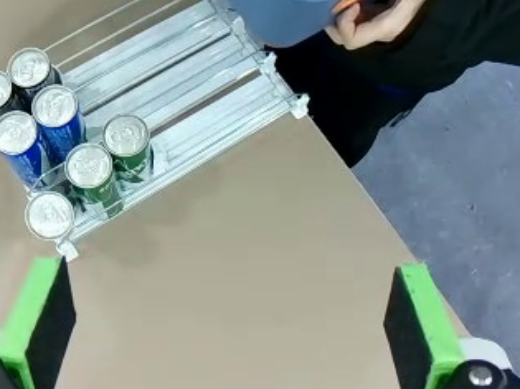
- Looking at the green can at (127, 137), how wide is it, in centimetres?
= 4.7
